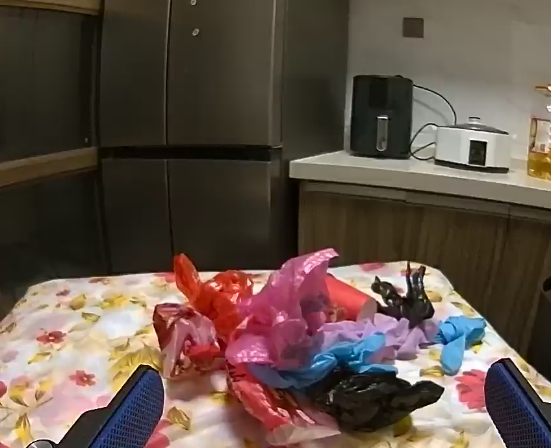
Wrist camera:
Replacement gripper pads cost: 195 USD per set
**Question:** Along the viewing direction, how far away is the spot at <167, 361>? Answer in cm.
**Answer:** 38.0

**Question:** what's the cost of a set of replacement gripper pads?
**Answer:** 195 USD

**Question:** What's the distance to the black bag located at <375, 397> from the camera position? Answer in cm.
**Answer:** 31.2

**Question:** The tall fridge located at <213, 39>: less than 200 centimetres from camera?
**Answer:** yes

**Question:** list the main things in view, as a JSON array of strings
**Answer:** ["plastic bags", "floral tablecloth", "fridge", "counter", "cabinets", "black air fryer", "white cooker", "bottle of yellow liquid", "gripper fingers"]

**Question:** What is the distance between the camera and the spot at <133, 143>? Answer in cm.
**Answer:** 124.9

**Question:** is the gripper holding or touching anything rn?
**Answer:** no, nothing held

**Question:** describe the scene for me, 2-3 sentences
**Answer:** A pile of crumpled plastic bags in red, pink, purple, blue and black sits on a table with a floral cloth. Behind it is a kitchen with a dark fridge on the left and a counter with small appliances on the right. Two blue-and-black gripper fingers show at the bottom corners.

